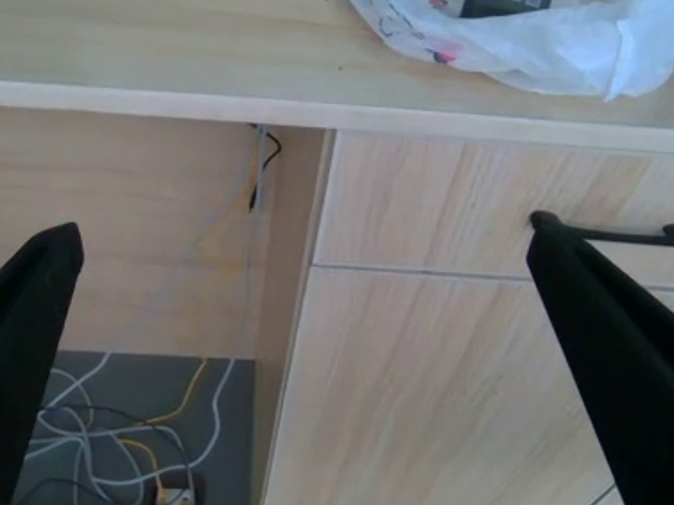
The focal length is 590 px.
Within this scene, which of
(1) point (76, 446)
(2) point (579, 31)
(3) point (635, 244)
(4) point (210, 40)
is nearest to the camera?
(2) point (579, 31)

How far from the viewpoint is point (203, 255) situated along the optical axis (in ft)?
3.666

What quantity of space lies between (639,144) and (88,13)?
423 millimetres

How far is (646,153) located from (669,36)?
83 mm

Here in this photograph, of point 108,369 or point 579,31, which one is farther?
point 108,369

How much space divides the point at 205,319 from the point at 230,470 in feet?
1.015

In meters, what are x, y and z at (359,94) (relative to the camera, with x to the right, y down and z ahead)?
(0.015, -0.109, 0.418)

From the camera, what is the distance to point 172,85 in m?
0.392

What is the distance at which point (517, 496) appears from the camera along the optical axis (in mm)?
831

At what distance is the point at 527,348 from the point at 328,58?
34.1cm

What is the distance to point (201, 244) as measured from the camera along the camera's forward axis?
109.9 centimetres

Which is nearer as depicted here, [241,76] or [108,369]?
[241,76]

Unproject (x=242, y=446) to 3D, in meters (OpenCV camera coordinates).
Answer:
(-0.192, 0.400, 1.202)

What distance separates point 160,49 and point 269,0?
136 millimetres

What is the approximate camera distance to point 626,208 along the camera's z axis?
48.8cm

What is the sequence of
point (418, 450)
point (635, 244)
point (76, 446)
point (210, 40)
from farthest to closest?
point (76, 446)
point (418, 450)
point (635, 244)
point (210, 40)

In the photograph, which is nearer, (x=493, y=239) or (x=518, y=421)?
(x=493, y=239)

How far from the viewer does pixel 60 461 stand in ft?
3.662

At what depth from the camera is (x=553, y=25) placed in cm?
39.5

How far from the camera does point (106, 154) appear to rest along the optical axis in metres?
0.951

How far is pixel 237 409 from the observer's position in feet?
4.116

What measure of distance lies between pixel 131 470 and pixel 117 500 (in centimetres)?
6.2

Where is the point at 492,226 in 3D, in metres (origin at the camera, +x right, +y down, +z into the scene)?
(0.122, -0.020, 0.489)
